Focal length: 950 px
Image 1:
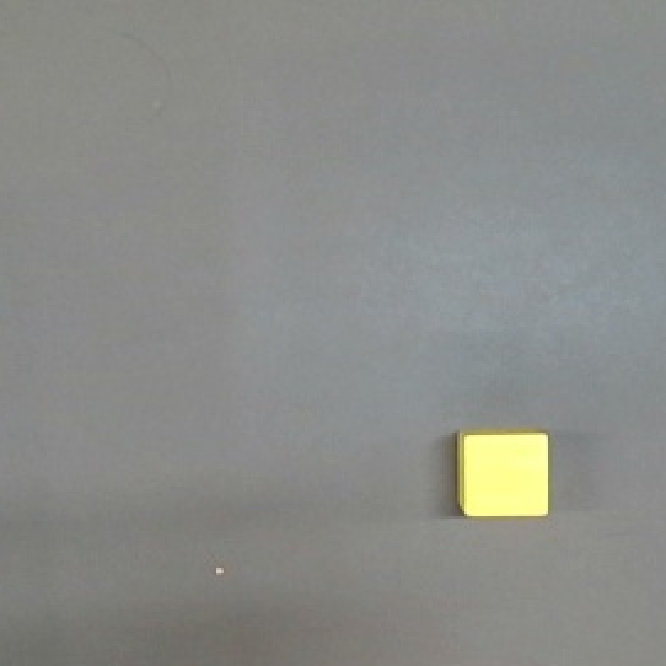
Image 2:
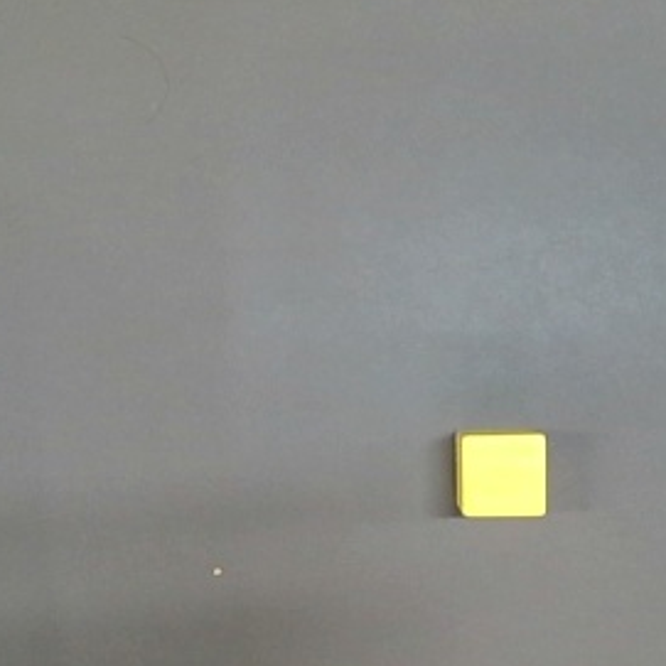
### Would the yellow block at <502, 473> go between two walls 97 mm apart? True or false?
true

